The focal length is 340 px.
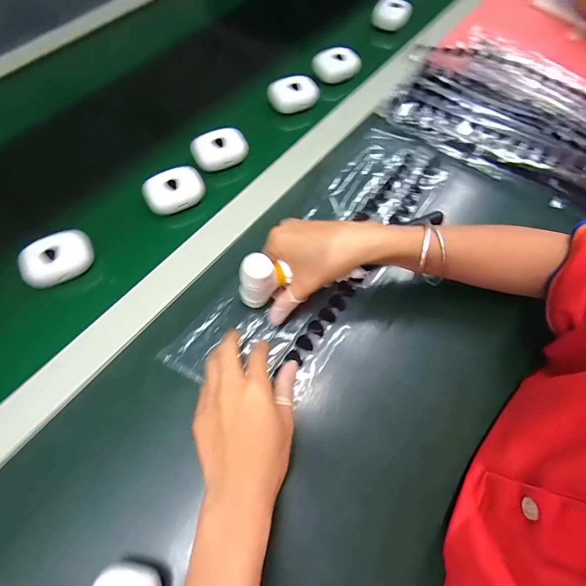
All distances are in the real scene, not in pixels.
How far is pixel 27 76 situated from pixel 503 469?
0.718 metres

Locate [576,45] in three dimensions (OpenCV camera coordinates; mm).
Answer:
(456, -399, 550)

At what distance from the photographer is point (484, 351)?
0.315 metres

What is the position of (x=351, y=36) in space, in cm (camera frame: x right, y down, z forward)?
(10.0, -43.5, 57.9)

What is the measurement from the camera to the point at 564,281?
0.272m

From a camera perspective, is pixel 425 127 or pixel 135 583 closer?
pixel 135 583

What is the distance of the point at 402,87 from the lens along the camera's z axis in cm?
43.6

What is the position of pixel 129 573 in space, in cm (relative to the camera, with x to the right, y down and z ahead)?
(-11.0, 18.8, 22.9)

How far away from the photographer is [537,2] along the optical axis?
0.578m

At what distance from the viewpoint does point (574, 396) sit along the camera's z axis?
21.1cm

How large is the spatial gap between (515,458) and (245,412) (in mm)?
188

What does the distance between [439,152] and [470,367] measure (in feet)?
0.919

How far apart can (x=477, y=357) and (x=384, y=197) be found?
0.205 metres

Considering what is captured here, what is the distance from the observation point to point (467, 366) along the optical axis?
316 millimetres

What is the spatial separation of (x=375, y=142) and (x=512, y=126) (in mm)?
158

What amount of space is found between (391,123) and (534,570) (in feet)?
1.490

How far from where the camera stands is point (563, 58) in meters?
0.570

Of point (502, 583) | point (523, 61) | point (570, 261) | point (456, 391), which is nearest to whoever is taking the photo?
point (502, 583)

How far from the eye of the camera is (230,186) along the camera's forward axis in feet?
1.467

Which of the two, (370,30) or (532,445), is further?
(370,30)

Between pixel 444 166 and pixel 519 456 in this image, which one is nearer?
pixel 519 456

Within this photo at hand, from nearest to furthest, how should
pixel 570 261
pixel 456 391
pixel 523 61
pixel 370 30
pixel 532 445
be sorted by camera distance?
1. pixel 532 445
2. pixel 570 261
3. pixel 456 391
4. pixel 523 61
5. pixel 370 30

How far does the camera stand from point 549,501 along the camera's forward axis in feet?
0.642
